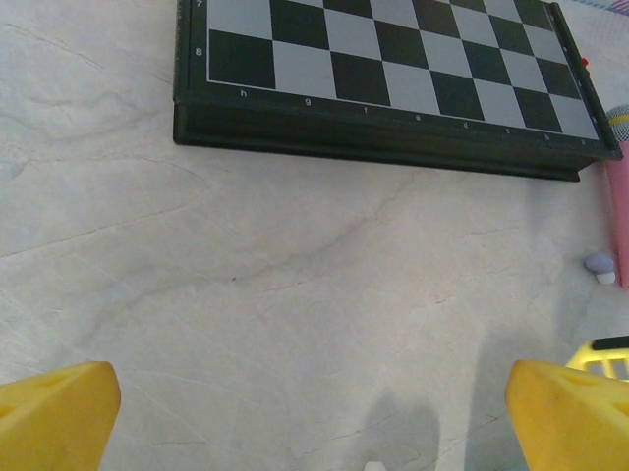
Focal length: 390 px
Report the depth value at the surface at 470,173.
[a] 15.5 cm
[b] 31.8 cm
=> b
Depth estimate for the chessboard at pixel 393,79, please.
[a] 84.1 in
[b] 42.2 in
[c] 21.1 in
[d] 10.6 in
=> d
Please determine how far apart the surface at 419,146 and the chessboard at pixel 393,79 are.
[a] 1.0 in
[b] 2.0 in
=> b
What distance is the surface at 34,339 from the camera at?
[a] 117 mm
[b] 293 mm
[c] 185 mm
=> c
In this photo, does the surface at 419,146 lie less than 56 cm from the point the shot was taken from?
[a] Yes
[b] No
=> a
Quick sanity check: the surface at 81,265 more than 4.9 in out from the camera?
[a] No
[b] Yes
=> b
